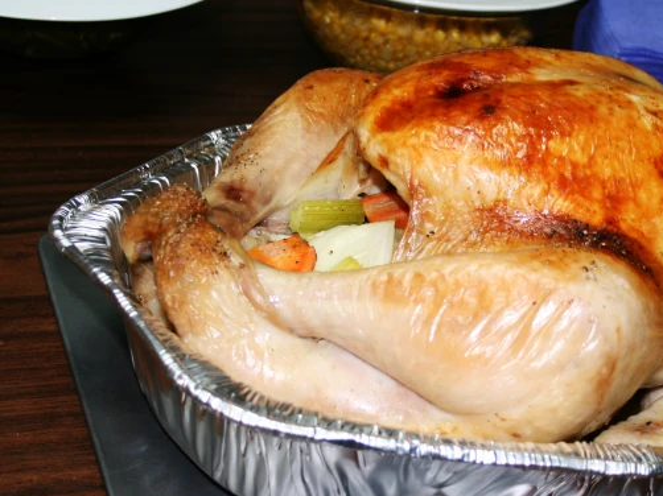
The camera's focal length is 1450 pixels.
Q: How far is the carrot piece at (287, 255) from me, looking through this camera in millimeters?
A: 741
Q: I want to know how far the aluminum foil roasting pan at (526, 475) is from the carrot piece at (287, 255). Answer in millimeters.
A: 187
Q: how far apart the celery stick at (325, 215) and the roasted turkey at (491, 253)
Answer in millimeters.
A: 123
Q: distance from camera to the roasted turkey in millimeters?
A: 681
